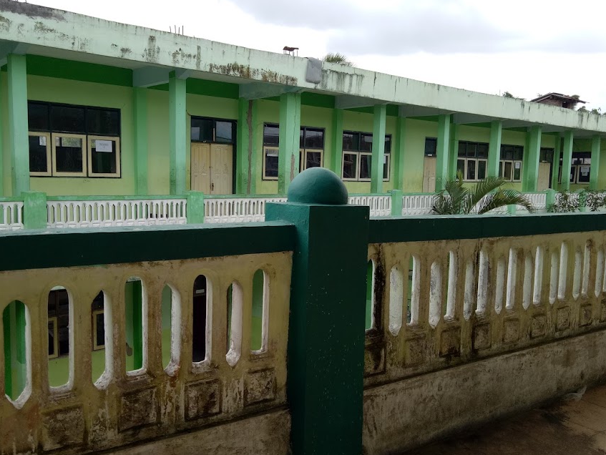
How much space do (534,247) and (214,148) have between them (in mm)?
11774

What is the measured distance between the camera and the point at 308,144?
54.9 ft

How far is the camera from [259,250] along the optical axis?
102 inches

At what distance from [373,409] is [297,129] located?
37.6 feet

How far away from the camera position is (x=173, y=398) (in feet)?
7.87

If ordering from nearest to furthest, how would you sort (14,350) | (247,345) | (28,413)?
(28,413) < (247,345) < (14,350)

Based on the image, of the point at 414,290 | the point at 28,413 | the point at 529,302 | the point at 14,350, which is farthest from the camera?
the point at 14,350

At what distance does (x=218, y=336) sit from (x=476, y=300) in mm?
1750

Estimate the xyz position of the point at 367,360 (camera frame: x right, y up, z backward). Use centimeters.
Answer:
(34, -71, -303)

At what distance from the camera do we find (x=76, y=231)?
7.00 ft

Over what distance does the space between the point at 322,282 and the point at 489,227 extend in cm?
140

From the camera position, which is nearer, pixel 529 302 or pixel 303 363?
pixel 303 363

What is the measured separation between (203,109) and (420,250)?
1189cm

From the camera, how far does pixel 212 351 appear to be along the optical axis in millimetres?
2521

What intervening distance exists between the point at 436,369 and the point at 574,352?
1434 millimetres

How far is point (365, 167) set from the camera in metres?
18.3

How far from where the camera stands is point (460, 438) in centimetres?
345

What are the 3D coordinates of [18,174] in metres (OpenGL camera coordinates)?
(-5.10, 0.96, -9.93)

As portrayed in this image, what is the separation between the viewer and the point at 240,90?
14.7m

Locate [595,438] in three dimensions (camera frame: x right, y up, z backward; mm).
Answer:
(1788, -1290, -3528)

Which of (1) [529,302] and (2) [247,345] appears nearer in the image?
(2) [247,345]

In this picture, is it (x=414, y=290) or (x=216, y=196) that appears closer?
(x=414, y=290)

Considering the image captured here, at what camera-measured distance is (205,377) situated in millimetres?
2493
